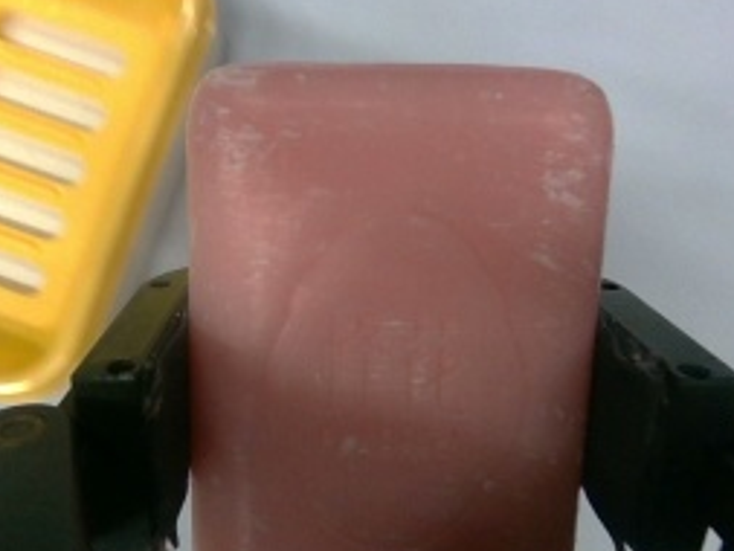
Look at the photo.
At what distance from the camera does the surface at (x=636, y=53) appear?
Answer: Approximately 214 millimetres.
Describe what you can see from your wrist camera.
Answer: A pinkish bar of soap with a faint imprint and some pale scuffs fills the middle of the view, with a black gripper finger on either side of it. At the upper left is part of a yellow plastic tray with slots, and the background is a plain pale surface.
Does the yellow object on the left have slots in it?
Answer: Yes, it has several slots.
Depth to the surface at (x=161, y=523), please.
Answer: Approximately 68 millimetres.
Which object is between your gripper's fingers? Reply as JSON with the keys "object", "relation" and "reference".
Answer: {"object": "pink soap bar", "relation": "between", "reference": "black gripper fingers"}
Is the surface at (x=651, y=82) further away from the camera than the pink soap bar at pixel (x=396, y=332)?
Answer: Yep.
